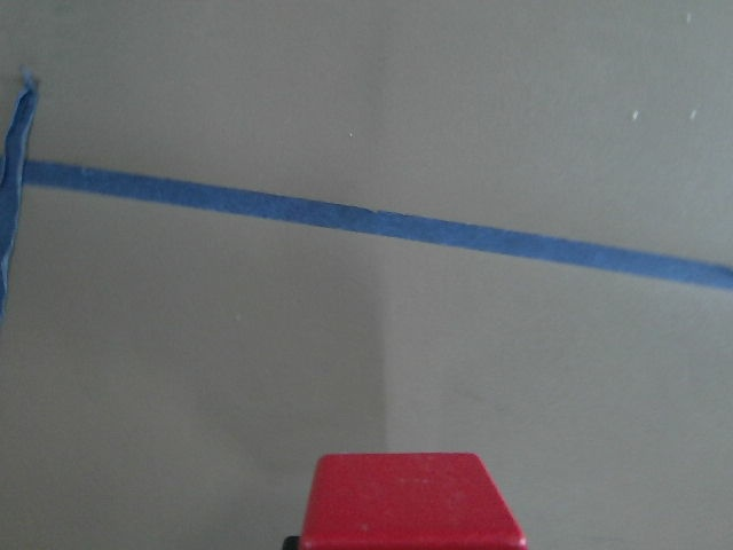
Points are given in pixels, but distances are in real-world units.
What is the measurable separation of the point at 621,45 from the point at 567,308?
11.3 cm

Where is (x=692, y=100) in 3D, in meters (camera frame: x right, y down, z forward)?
(0.139, -0.076, 0.226)

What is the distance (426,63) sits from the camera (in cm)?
21.7

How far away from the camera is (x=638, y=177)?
22.4cm

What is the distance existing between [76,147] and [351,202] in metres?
0.11

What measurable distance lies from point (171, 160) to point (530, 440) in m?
0.18

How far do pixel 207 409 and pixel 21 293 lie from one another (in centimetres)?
8.4

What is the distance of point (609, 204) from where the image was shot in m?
0.22

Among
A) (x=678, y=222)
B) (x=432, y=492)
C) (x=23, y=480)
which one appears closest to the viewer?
(x=432, y=492)

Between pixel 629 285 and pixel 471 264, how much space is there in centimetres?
6.8

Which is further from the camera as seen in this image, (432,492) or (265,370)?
(265,370)

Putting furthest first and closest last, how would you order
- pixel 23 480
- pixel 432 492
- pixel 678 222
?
pixel 678 222
pixel 23 480
pixel 432 492

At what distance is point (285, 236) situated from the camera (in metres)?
0.21

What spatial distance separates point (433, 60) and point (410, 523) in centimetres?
17.3

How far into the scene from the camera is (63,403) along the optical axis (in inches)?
8.04

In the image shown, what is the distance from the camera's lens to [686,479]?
0.740ft

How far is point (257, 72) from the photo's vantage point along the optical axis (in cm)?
21.1

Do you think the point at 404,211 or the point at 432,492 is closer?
the point at 432,492

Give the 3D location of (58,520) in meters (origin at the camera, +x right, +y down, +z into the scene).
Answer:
(-0.118, 0.093, 0.204)

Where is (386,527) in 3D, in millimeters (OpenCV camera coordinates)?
(5, 59, 126)

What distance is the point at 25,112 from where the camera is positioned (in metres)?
0.20

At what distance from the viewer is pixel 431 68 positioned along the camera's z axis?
0.22 metres
